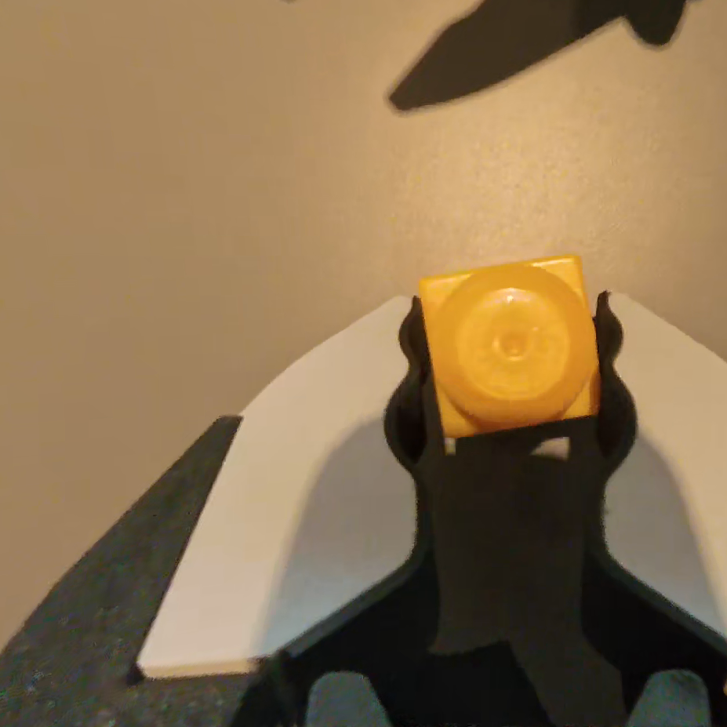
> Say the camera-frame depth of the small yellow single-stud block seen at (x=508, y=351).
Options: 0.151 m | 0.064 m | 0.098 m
0.098 m
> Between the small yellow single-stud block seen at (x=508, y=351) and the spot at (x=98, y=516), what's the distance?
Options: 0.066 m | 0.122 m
0.122 m
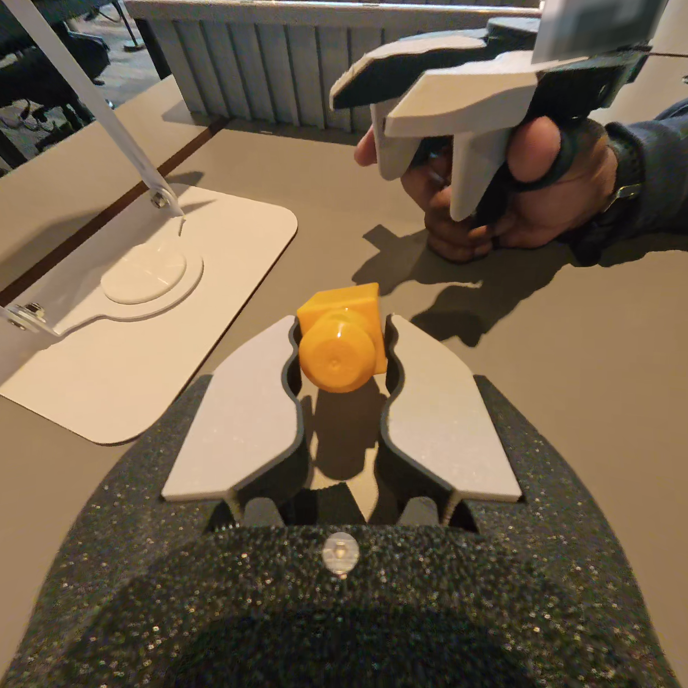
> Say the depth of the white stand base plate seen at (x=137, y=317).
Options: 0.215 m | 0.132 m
0.215 m
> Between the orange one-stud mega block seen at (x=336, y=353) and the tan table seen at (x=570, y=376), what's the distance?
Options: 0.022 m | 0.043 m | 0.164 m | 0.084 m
0.164 m
